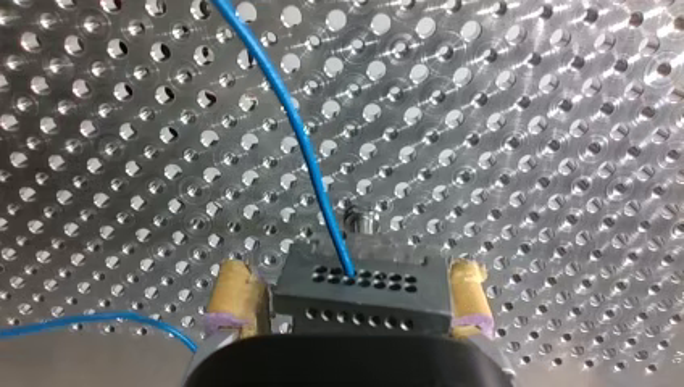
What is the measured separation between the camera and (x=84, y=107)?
239 mm

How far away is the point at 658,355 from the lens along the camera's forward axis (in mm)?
301

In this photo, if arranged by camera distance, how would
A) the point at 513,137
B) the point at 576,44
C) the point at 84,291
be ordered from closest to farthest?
the point at 576,44 → the point at 513,137 → the point at 84,291

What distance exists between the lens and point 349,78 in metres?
0.228

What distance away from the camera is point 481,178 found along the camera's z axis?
250 mm

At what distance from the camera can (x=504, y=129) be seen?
23.7 cm

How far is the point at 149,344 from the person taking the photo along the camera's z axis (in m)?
0.310

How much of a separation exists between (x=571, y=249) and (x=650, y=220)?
0.137 feet

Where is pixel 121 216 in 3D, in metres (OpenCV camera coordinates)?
(-0.122, 0.005, 0.269)

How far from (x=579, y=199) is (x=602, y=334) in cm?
9.7

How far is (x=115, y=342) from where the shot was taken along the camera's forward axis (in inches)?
12.20

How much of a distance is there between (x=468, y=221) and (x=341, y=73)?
104mm

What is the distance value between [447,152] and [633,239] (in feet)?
0.376

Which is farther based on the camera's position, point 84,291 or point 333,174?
point 84,291

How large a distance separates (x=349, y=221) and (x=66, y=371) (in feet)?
0.730

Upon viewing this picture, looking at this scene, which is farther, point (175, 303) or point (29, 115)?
point (175, 303)

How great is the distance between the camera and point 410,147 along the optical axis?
0.801 ft

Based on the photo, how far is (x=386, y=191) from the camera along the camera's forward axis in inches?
10.03

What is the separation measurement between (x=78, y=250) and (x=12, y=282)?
2.05 inches

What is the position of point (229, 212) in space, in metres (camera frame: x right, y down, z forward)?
(-0.062, 0.003, 0.264)

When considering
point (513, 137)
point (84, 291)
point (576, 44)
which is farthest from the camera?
point (84, 291)

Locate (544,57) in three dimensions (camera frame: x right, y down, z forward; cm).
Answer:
(9.1, -6.8, 22.1)

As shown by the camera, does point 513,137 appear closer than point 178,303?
Yes
